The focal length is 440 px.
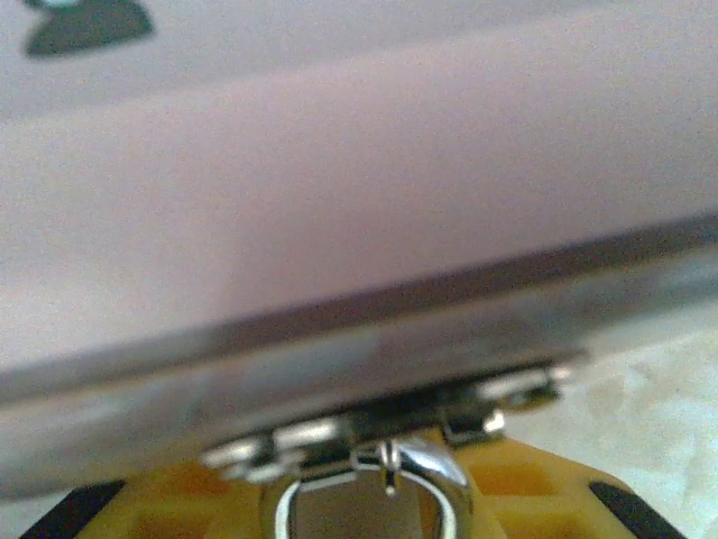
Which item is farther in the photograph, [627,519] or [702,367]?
[702,367]

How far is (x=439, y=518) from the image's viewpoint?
0.057 meters

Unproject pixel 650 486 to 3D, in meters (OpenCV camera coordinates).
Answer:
(0.064, 0.046, 0.094)

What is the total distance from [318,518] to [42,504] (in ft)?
0.194

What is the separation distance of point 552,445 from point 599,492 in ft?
0.122

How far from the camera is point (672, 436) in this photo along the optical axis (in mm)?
97

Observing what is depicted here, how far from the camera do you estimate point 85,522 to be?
0.055 metres

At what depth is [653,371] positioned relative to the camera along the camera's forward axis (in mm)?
101

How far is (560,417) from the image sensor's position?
0.098 m

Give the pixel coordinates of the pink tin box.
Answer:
(337, 225)

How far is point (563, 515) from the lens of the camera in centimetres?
5.6

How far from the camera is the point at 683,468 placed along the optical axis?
9.5 centimetres

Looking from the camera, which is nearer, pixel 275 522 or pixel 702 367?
pixel 275 522

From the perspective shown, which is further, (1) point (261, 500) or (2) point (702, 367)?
(2) point (702, 367)

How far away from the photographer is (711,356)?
0.334 feet

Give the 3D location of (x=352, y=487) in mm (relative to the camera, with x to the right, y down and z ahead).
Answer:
(0, 46, 94)

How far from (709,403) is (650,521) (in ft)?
0.204
